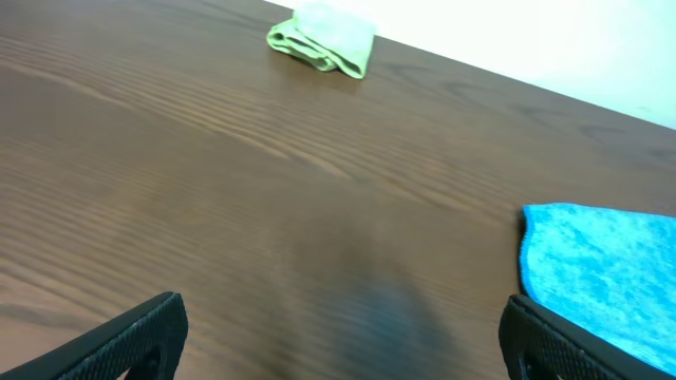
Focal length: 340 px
To be in line with the blue cloth at (597, 260), the fingertips should slide 0.231 meters right.
Only counting the approach direction, the blue cloth at (597, 260) is forward of the fingertip plane by 0.176 meters.
